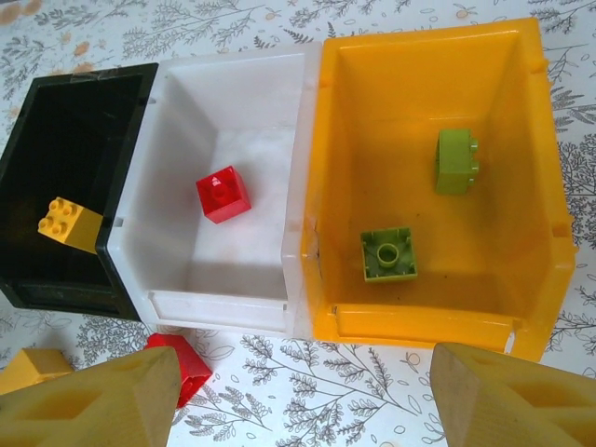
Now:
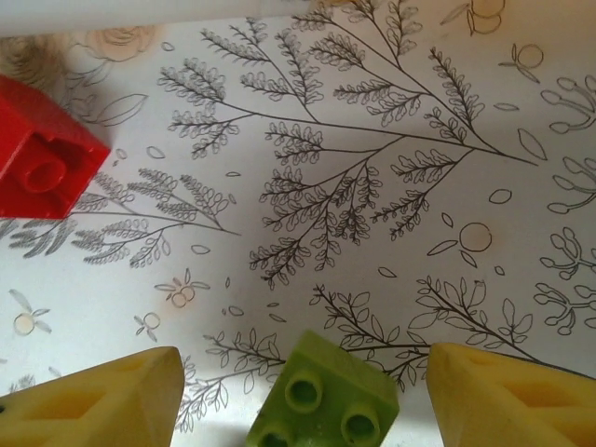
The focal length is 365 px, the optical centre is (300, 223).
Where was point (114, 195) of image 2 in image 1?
[210, 398]
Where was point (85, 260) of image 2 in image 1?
[190, 432]
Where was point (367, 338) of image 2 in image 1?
out of view
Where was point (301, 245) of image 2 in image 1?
[301, 441]
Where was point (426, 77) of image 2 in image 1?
[367, 362]
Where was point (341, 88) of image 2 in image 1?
[327, 360]
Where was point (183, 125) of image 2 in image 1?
[250, 366]
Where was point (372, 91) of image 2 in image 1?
[341, 364]
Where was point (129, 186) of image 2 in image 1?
[219, 394]
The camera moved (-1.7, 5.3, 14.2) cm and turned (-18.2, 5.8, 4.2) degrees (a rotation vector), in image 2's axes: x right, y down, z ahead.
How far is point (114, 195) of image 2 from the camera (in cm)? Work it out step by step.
In image 1: (210, 398)
Lens distortion: small
With the camera's turn undone = (210, 398) rotated by (18.2, -5.8, -4.2) degrees = (188, 280)
Disparity in y = 280 - 195 = 85 px
Pixels from centre = 280 - 223 = 57 px
Depth = (focal length * move down - pixels from centre * move ahead) / disparity = (365 * 5.3 - 57 * 14.2) / 85 = (1934.5 - 809.4) / 85 = 1125.1 / 85 = 13.2 cm
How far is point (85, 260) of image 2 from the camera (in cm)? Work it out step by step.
In image 1: (190, 432)
Lens distortion: small
With the camera's turn undone = (190, 432) rotated by (18.2, -5.8, -4.2) degrees = (175, 310)
Disparity in x = 175 - 85 = 90 px
Pixels from centre = 175 - 300 = -125 px
Depth = (focal length * move right - pixels from centre * move ahead) / disparity = (365 * (-1.7) - (-125) * 14.2) / 90 = (-620.5 - (-1775)) / 90 = 1154.5 / 90 = 12.8 cm
